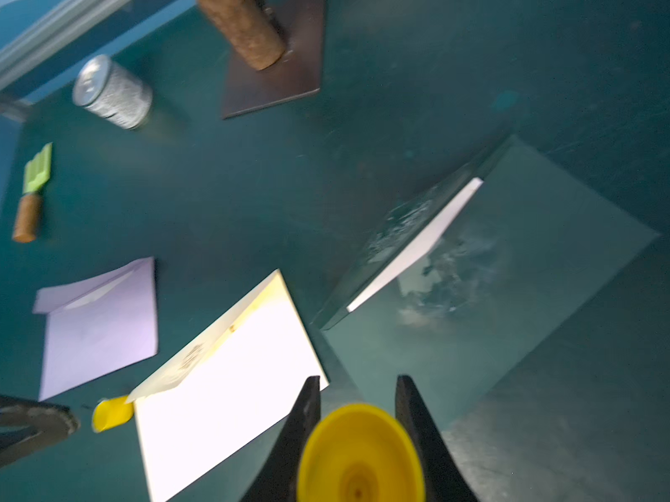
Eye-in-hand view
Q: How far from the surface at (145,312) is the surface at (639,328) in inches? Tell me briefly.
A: The estimated distance from the surface at (145,312) to the surface at (639,328) is 18.2 in.
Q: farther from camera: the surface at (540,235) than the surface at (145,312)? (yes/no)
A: no
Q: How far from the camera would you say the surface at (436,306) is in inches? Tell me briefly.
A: Along the camera's viewing axis, the surface at (436,306) is 8.7 in out.
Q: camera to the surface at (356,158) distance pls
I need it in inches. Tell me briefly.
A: Seen from the camera, the surface at (356,158) lies at a depth of 10.8 in.
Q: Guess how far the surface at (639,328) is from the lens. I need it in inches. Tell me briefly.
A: The distance from the camera to the surface at (639,328) is 6.7 in.
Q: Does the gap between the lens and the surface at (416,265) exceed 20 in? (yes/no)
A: no
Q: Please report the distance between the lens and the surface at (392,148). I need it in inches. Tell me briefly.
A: The range from the camera to the surface at (392,148) is 10.2 in.
